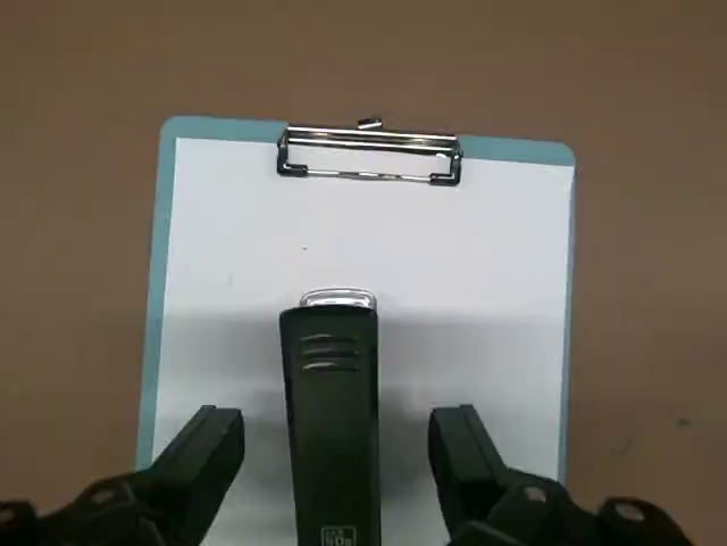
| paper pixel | x=454, y=273 |
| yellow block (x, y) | no yellow block in this image |
